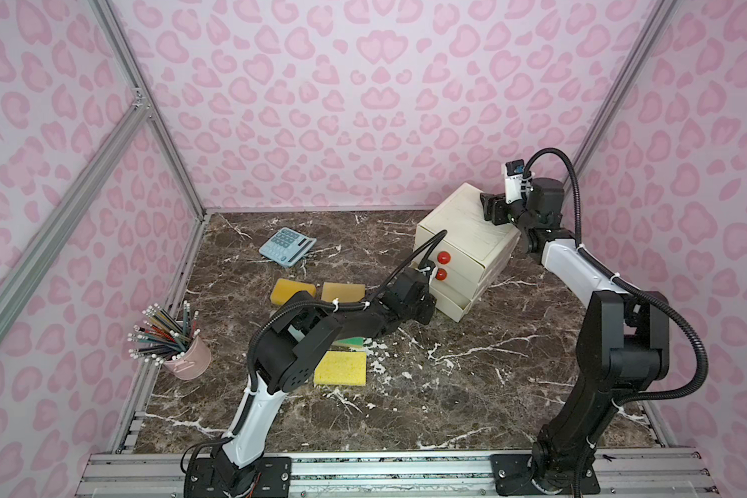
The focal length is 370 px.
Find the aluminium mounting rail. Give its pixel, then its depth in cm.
(677, 479), 74.7 cm
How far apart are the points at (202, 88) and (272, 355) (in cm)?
74.4
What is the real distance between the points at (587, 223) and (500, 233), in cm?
43.8
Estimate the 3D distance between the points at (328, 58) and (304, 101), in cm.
12.8
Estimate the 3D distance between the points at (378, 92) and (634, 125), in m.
0.645
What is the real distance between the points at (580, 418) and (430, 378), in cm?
35.0
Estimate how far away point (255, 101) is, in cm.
98.9
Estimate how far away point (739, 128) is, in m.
0.682
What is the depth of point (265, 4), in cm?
82.3
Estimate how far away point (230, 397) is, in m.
0.857
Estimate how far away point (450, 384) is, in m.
0.872
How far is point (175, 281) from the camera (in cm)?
112.0
